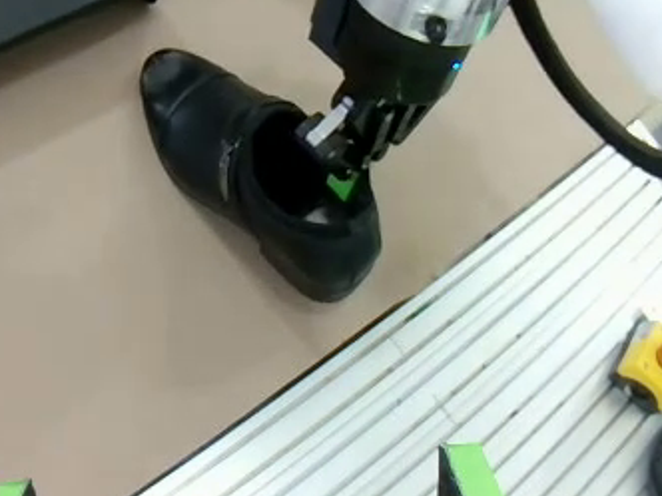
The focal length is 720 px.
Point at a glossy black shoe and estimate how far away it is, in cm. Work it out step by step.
Position in the image: (230, 152)
Edges: (218, 211), (303, 113)
Span in the image = √((303 - 218)² + (211 - 113)²) = 130 px
Real span ≈ 9.7 cm
Depth = focal length · real span / span in the image = 720 · 9.7 / 130 = 53.7 cm
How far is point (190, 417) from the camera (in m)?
0.533
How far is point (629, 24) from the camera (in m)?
0.259
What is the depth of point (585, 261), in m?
0.808
